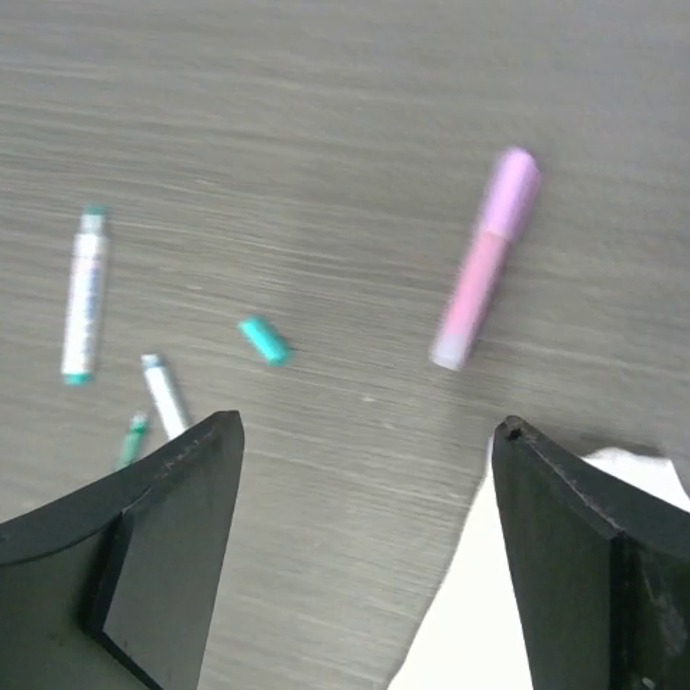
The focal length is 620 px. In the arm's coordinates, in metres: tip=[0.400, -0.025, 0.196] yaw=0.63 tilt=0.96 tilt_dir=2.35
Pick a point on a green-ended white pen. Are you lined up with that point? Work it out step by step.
Green-ended white pen: at (88, 272)
Going straight down, the gripper lands at: (441, 409)
Offset right in the picture ≈ -0.219 m
Offset up in the picture ≈ 0.083 m
Picture right, in the arm's axes = (cos(yaw), sin(yaw)) = (cos(0.63), sin(0.63)) = (0.808, 0.589)
Picture up, in the arm's axes = (-sin(yaw), cos(yaw)) = (-0.589, 0.808)
Move = offset right · picture right + offset up · picture up = -0.219 · (0.808, 0.589) + 0.083 · (-0.589, 0.808) = (-0.226, -0.062) m
New position = tip + move = (0.400, -0.025) + (-0.226, -0.062) = (0.174, -0.087) m
Length of the move = √((-0.226)² + (-0.062)²) = 0.234 m
Lined up (within 0.02 m)? 0.234 ≥ 0.02, so no
